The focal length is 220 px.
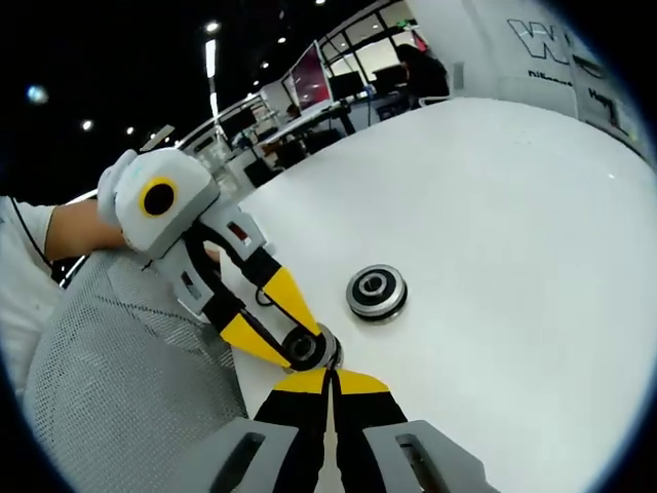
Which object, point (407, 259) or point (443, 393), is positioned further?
point (407, 259)

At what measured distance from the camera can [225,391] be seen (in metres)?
0.16

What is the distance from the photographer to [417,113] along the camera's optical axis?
1.818ft

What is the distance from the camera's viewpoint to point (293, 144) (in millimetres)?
3209

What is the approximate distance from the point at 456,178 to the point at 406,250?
13.6 centimetres

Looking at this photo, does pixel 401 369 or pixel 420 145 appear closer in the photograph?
pixel 401 369

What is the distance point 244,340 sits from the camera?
4.76 inches

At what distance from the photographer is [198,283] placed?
0.13 meters

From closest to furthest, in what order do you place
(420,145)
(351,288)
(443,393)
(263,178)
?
(443,393)
(351,288)
(420,145)
(263,178)

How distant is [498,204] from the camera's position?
0.17m

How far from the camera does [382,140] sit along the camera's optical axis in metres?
0.44

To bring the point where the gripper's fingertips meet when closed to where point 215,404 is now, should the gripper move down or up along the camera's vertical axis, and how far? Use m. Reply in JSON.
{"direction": "down", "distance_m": 0.065}

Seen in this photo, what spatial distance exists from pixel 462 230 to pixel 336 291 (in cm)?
12.6

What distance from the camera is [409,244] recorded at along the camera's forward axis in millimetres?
185

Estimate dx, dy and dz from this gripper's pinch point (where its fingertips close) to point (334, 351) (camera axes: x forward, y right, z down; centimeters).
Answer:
(0.2, -0.2, -0.5)

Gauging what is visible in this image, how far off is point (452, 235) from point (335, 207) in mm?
163

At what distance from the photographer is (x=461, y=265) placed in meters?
0.15

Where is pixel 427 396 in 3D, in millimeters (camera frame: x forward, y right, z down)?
(97, 54, 77)

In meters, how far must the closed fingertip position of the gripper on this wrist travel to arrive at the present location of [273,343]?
0.04

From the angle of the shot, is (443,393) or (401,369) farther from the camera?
(401,369)

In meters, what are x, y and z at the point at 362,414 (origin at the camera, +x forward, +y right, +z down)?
(0.061, 0.011, 0.054)

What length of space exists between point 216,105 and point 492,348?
5.50 metres

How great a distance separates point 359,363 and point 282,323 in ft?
0.27

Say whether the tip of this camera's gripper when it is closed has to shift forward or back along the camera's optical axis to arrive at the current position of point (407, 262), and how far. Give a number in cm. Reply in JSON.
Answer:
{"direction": "forward", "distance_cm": 4.7}

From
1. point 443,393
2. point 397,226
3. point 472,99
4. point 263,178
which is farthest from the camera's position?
point 263,178

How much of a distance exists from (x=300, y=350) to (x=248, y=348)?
0.03 m

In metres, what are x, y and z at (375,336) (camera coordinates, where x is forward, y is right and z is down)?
(0.140, 0.030, 0.052)
